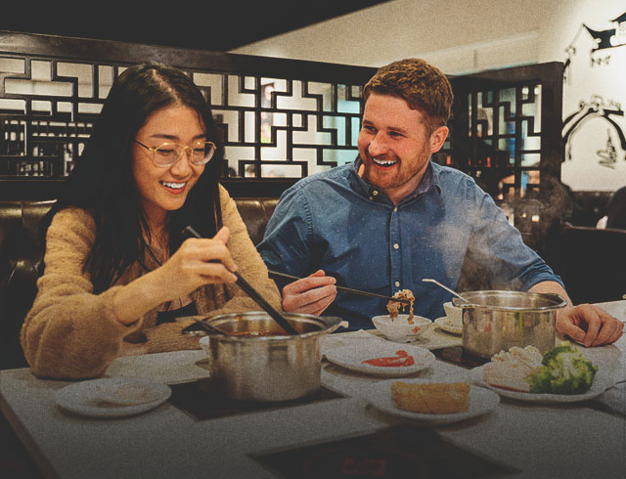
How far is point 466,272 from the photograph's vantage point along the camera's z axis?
2.65 m

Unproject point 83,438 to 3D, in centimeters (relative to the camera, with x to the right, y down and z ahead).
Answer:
(-35, 31, 100)

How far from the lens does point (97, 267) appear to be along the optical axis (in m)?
1.71

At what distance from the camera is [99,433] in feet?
3.35

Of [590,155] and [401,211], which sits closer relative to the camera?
[401,211]

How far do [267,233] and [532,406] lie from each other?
145 cm

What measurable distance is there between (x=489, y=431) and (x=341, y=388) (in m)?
0.32

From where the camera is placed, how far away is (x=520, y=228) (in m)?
4.08

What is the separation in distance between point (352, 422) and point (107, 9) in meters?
9.41

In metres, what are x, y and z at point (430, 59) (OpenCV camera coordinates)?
(1.47, -2.24, 8.06)

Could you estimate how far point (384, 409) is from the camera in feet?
3.53

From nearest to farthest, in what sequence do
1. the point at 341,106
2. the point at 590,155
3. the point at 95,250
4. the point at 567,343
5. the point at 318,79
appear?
1. the point at 567,343
2. the point at 95,250
3. the point at 318,79
4. the point at 590,155
5. the point at 341,106

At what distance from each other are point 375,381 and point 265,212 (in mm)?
1780

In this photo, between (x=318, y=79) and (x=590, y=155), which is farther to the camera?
(x=590, y=155)

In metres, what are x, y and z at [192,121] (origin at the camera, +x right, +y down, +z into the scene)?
(-0.34, -0.33, 1.82)

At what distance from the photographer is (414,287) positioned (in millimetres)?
2395

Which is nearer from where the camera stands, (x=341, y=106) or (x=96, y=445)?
(x=96, y=445)

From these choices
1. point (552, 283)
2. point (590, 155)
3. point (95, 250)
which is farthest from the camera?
point (590, 155)

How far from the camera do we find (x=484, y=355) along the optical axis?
1.49 meters

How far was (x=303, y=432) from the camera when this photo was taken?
103 centimetres

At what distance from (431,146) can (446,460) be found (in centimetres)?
169

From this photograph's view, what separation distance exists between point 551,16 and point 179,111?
5.91m

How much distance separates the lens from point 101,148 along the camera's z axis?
1774 mm
